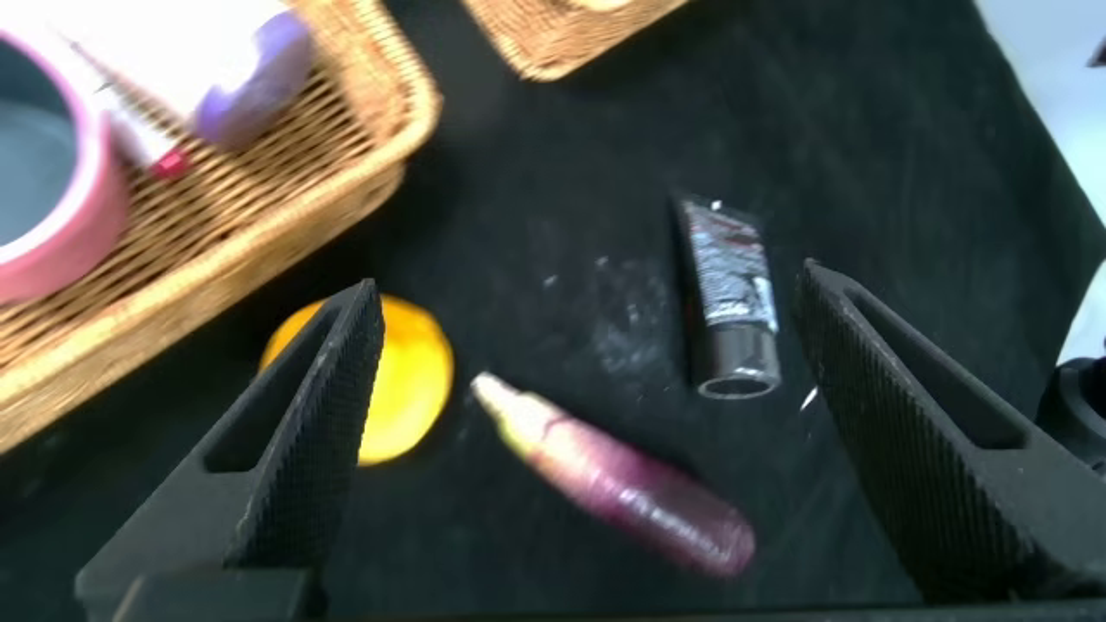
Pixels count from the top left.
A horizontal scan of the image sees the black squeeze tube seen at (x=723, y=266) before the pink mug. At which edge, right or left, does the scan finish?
left
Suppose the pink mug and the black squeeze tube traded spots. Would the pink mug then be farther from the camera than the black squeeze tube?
yes
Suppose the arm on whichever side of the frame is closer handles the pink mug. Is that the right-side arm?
no
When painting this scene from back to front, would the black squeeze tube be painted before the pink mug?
yes
